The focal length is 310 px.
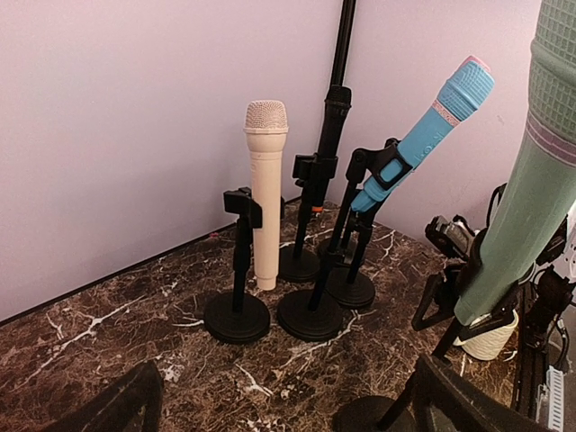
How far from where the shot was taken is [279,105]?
1.024 feet

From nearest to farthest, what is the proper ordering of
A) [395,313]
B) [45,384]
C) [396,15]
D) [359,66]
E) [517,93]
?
[45,384] → [395,313] → [517,93] → [396,15] → [359,66]

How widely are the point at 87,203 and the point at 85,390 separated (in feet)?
1.001

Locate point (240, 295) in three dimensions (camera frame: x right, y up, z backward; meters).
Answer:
(-0.060, -0.119, -0.458)

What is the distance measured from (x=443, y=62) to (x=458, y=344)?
704 millimetres

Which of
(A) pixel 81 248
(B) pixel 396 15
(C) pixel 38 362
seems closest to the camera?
(C) pixel 38 362

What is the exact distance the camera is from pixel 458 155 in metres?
0.747

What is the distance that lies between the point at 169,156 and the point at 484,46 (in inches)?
32.51

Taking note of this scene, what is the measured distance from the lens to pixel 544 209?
131mm

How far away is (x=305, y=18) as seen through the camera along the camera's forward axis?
27.36 inches

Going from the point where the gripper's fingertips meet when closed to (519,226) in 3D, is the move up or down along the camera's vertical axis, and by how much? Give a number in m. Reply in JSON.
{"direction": "up", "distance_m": 0.049}

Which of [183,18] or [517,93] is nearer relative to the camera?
[183,18]

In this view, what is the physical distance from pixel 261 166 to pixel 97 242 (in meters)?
0.376

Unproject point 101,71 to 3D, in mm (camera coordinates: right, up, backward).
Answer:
(-281, 229, -392)

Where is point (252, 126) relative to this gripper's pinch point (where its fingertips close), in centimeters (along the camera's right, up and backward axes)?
(-3.2, 14.9, -22.0)

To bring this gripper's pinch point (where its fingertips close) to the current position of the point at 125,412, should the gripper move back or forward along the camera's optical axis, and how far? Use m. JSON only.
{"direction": "back", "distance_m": 0.025}

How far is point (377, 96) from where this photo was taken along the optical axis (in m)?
0.850

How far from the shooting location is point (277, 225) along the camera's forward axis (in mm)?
365

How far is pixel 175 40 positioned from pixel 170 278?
0.440 m

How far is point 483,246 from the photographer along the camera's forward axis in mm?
185

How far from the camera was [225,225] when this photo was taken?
0.778 m

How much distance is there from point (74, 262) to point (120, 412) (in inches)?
20.89

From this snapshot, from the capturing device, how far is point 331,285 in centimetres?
57.2

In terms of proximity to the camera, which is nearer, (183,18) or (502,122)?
(183,18)

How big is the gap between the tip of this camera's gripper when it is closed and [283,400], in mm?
332

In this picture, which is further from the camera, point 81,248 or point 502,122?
point 502,122

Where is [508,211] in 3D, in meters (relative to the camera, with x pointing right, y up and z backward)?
(0.140, 0.004, -0.153)
